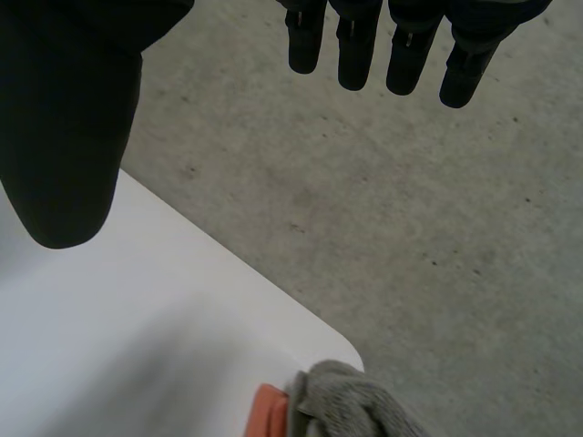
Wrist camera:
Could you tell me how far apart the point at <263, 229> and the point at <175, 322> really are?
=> ~277 mm
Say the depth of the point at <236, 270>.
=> ~598 mm
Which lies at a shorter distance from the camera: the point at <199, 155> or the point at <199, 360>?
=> the point at <199, 360>
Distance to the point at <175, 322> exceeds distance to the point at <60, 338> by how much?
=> ~104 mm
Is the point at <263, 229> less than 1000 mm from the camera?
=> yes
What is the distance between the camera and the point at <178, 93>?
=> ~599 mm
